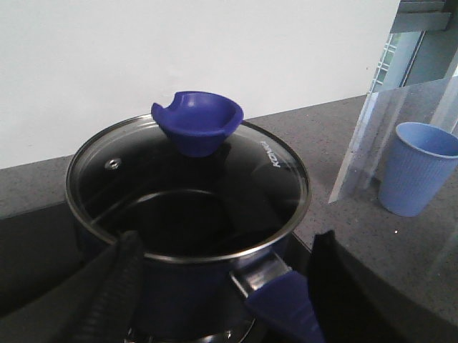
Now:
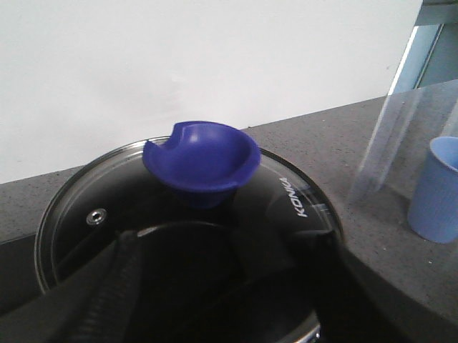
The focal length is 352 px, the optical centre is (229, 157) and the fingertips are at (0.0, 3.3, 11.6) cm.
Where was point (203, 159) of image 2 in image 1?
[198, 119]
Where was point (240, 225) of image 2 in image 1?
[227, 173]
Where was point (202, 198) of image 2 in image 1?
[198, 143]
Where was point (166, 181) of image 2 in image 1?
[169, 128]
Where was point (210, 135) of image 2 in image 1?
[204, 101]
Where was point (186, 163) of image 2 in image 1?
[185, 121]
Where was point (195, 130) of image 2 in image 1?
[192, 97]
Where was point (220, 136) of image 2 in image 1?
[212, 102]
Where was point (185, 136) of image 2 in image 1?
[184, 102]
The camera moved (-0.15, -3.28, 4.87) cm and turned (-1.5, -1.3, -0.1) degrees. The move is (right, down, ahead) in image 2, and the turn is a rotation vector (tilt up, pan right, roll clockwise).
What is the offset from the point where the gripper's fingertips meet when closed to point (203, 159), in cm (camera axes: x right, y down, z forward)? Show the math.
Match in image 1: (198, 119)
Lens distortion: small
Without the rotation = (198, 119) rotated by (1.5, 1.3, 0.1) degrees = (206, 110)
Disparity in y = 110 - 159 = -49 px
Pixels from centre = 110 - 157 = -47 px
Depth = (focal length · move down - pixels from centre · move ahead) / disparity = (352 · (-3.28) - (-47) · 4.87) / (-49) = (-1154.56 - (-228.89)) / (-49) = -925.67 / (-49) = 18.9 cm
Right of the camera = (x - centre x) · depth / focal length = (203 - 229) · 18.9 / 352 = -1.4 cm
Down from the camera = (y - centre y) · depth / focal length = (159 - 157) · 18.9 / 352 = 0.1 cm
From the fingertips = (right, down, depth) - fingertips = (-1.4, 0.1, 18.9) - (0.0, 3.3, 11.6) = (-1.4, -3.2, 7.3) cm
Between the fingers? no
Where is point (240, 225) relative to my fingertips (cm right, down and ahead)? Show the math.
Match in image 1: (227, 173)
Lens distortion: small
Without the rotation = (227, 173) rotated by (1.5, 1.3, 0.1) degrees = (235, 164)
Disparity in y = 164 - 225 = -61 px
Pixels from centre = 164 - 157 = 7 px
Depth = (focal length · move down - pixels from centre · move ahead) / disparity = (352 · (-3.28) - 7 · 4.87) / (-61) = (-1154.56 - 34.09) / (-61) = -1188.65 / (-61) = 19.5 cm
Right of the camera = (x - centre x) · depth / focal length = (240 - 229) · 19.5 / 352 = 0.6 cm
Down from the camera = (y - centre y) · depth / focal length = (225 - 157) · 19.5 / 352 = 3.8 cm
From the fingertips = (right, down, depth) - fingertips = (0.6, 3.8, 19.5) - (0.0, 3.3, 11.6) = (0.6, 0.5, 7.9) cm
Between the fingers? no
